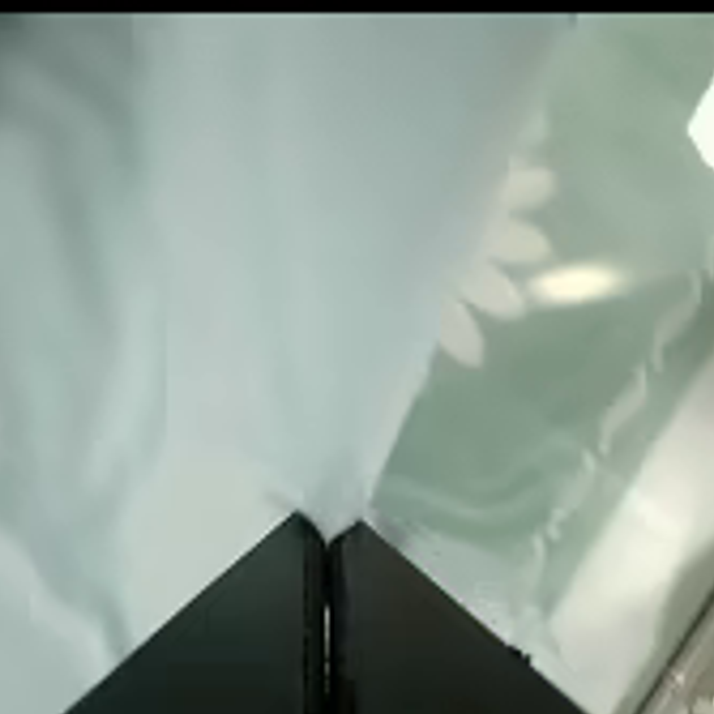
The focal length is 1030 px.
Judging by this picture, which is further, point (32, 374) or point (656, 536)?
point (656, 536)

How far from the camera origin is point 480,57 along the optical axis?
0.983 ft

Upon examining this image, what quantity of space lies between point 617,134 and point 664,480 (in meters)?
0.13

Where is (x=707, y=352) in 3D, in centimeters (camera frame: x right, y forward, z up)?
(12.2, 36.0, 0.1)

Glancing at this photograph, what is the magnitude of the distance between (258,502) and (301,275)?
0.257 ft

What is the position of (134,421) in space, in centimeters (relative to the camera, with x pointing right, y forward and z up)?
(-6.9, 31.7, -2.0)

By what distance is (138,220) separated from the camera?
294mm

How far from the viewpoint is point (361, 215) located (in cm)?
31.0

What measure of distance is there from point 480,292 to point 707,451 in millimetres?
112

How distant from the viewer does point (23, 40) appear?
0.871 feet

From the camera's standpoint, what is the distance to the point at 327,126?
0.30 metres

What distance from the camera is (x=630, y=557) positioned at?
0.38 metres

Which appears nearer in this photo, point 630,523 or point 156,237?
point 156,237

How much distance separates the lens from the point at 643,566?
15.12 inches

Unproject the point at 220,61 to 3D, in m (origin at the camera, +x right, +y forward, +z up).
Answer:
(-0.037, 0.281, 0.080)

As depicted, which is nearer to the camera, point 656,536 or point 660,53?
point 660,53

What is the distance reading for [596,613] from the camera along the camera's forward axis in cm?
38.6

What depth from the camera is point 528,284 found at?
33.3cm

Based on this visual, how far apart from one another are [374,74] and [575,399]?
0.13 metres

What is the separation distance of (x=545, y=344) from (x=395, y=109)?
0.312ft

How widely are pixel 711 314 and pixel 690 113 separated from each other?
71 millimetres
